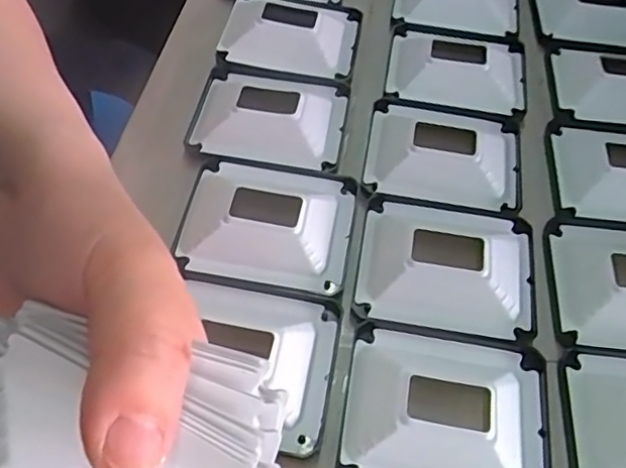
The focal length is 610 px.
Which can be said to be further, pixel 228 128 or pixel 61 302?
pixel 228 128

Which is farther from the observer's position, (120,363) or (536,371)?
(536,371)

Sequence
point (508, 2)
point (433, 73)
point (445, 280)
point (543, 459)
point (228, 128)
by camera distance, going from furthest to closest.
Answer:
point (508, 2)
point (433, 73)
point (228, 128)
point (445, 280)
point (543, 459)

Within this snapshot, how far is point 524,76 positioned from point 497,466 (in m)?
0.240

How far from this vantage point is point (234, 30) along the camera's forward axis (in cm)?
35.5

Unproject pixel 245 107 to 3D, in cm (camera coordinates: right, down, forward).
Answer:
(-3.5, -6.5, 31.3)

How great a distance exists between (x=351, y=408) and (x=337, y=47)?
0.699 ft

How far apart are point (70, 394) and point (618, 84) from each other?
33.4 cm

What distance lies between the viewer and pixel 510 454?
8.99 inches

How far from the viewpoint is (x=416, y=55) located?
1.190ft

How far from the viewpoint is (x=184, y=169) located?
31.0cm

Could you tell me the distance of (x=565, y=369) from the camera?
256 mm

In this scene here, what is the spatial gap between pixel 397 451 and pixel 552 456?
63 millimetres

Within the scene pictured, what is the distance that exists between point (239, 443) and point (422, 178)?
0.646 feet

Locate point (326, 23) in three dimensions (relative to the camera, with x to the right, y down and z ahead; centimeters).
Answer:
(0.8, -12.7, 36.6)

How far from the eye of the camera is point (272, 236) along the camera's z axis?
272mm

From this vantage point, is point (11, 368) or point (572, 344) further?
point (572, 344)

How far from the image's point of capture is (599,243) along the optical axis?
0.289 m

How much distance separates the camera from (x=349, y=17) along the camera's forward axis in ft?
1.267

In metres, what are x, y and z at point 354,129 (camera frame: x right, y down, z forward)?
(0.024, -0.059, 0.343)

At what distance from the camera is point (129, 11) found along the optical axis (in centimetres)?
67.2

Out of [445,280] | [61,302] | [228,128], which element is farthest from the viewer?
[228,128]
